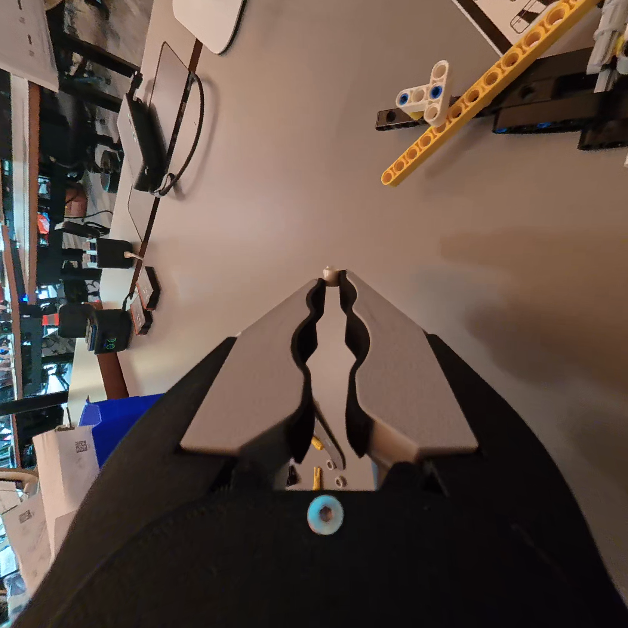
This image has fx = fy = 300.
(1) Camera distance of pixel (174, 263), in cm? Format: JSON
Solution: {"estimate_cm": 41.6}
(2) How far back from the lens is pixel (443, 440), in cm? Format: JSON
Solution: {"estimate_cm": 6.5}
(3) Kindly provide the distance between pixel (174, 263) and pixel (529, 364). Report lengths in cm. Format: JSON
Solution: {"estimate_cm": 41.2}
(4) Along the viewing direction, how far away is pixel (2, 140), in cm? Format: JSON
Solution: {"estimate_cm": 200.0}
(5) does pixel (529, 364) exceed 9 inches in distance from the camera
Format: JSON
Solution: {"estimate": false}
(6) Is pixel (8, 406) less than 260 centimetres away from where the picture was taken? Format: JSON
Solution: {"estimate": true}
